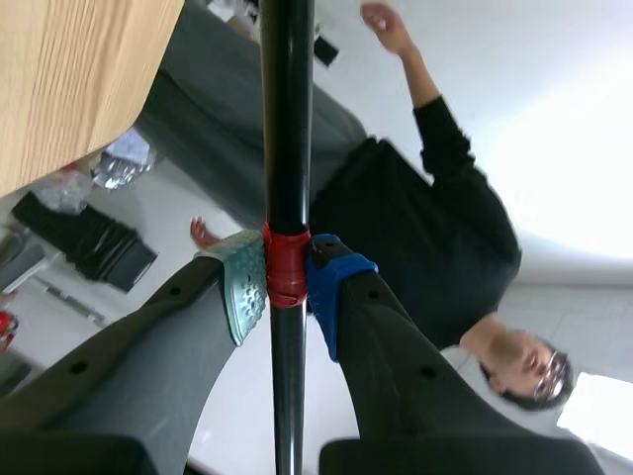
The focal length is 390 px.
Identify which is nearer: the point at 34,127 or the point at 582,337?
the point at 34,127

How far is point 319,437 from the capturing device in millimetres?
2375

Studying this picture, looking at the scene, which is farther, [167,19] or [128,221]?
[128,221]

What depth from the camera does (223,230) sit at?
7.192ft

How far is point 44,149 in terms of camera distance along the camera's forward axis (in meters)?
0.310

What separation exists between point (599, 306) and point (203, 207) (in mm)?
2126

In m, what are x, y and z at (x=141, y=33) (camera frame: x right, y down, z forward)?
(-0.153, -0.170, 0.322)

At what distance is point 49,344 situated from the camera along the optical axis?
1.895m

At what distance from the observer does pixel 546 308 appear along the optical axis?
7.177 ft

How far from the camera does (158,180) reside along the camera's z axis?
83.25 inches

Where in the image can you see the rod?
(287, 120)

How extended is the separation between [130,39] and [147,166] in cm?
168.7

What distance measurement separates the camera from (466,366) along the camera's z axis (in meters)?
2.466

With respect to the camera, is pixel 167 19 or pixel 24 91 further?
pixel 167 19

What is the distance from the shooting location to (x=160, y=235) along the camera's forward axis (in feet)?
6.859

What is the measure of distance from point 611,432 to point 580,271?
0.828 m

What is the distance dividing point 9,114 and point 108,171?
1570 mm

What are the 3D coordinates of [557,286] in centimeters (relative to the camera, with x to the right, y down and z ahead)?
(136.7, 29.8, 223.4)
